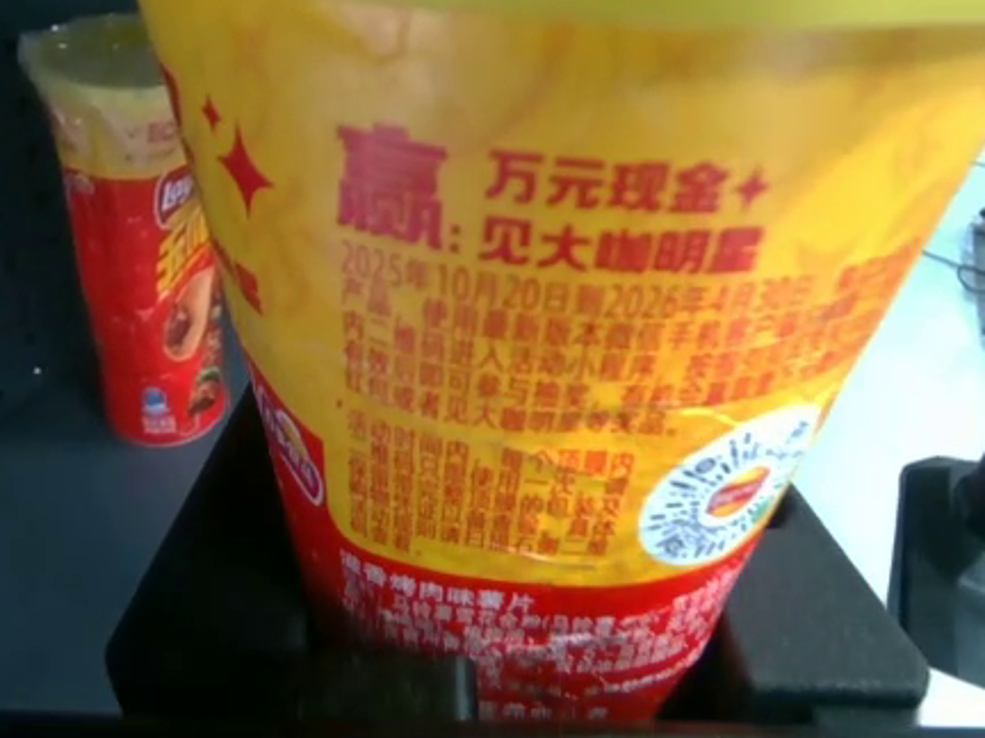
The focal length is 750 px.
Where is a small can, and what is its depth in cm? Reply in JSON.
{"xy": [137, 263], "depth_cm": 30.4}
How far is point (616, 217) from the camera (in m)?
0.040
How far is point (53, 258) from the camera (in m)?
0.365
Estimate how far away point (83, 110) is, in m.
0.264
